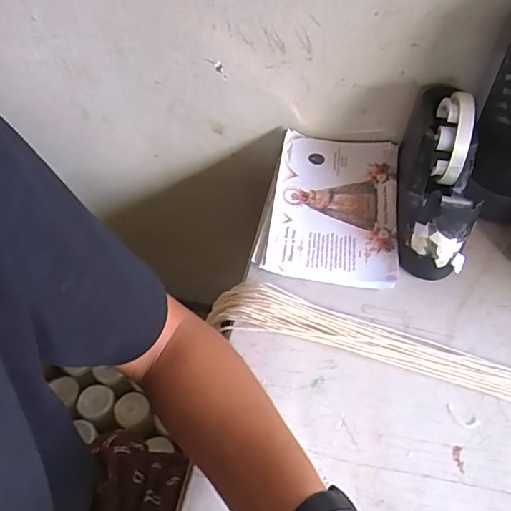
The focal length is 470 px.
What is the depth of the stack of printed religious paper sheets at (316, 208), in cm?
53.4
